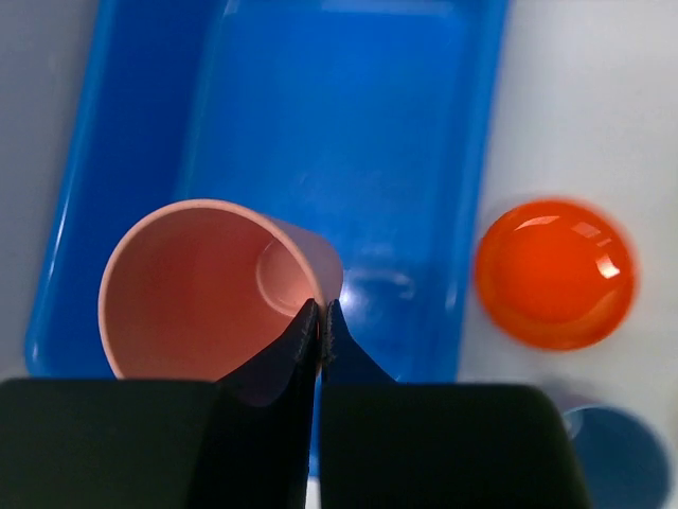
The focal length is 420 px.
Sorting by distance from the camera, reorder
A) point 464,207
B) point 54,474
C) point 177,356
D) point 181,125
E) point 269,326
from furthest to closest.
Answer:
point 181,125, point 464,207, point 269,326, point 177,356, point 54,474

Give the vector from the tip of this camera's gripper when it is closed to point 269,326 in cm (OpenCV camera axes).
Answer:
(-3.0, 1.8, 6.6)

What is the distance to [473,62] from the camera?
0.330 m

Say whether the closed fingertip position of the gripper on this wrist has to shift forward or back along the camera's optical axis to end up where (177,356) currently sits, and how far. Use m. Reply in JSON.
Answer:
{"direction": "forward", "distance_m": 0.025}

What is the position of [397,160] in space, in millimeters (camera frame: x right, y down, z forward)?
(66, -110, 467)

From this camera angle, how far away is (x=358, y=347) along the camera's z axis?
0.098 metres

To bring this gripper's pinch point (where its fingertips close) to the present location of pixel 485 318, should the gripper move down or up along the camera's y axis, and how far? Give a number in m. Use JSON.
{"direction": "down", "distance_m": 0.046}

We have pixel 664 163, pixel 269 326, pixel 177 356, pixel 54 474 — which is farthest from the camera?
pixel 664 163

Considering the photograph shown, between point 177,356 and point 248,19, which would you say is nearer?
point 177,356

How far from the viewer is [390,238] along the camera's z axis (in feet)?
1.513

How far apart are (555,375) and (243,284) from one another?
1.153ft

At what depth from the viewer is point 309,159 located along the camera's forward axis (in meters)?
0.489

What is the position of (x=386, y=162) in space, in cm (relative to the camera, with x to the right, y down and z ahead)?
(5.3, -10.8, 47.0)

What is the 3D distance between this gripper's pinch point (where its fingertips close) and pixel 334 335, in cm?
4.4

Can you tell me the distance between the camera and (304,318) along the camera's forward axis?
12.0 cm

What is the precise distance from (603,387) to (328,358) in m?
0.424

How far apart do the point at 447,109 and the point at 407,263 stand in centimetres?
17.6

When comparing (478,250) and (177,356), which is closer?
(177,356)

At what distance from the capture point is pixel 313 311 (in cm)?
12.7

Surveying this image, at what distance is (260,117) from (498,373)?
0.398 meters

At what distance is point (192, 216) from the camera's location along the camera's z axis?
15.8cm

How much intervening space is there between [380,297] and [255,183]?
0.660 ft

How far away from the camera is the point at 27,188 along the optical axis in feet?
1.207

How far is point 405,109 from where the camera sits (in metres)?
0.471

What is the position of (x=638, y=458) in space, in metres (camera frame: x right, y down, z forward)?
(0.223, 0.149, 0.307)

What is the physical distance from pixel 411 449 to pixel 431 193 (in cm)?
44.2
